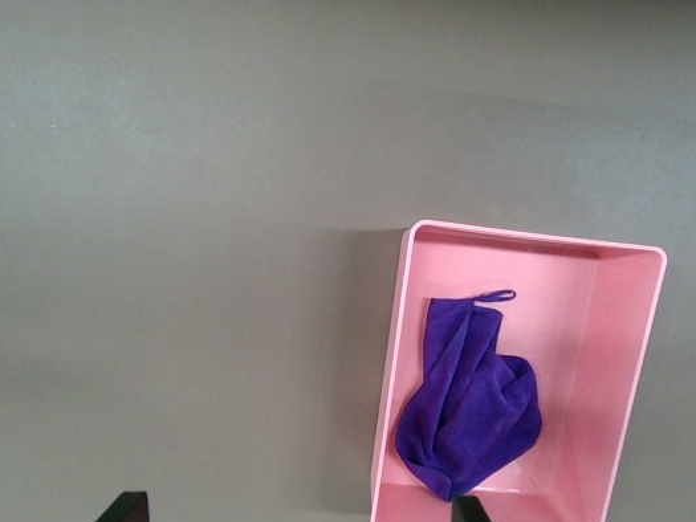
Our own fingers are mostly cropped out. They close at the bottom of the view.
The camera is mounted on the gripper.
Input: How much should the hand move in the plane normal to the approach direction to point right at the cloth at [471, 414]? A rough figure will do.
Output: Right 6in; down 4in
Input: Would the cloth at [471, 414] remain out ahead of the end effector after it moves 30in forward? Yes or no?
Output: No
